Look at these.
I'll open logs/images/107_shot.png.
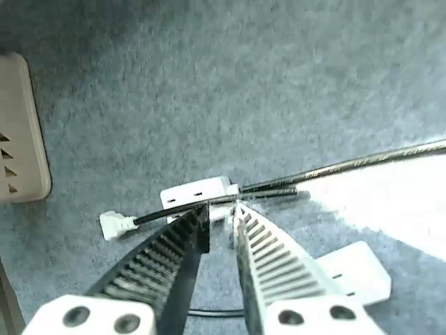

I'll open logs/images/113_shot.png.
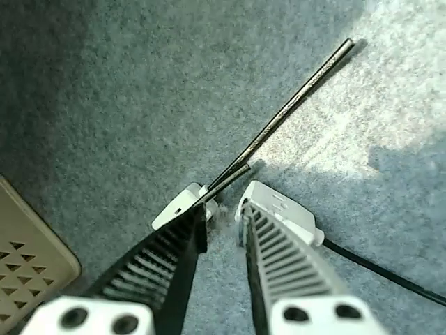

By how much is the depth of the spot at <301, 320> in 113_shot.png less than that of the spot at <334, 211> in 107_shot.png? 120 millimeters
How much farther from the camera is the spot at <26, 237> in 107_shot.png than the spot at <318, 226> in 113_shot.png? 108 millimeters
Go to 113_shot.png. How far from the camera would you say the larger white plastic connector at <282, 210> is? 188 millimeters
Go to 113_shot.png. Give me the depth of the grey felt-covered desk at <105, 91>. 243 millimeters
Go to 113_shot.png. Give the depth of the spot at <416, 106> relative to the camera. 167 millimeters
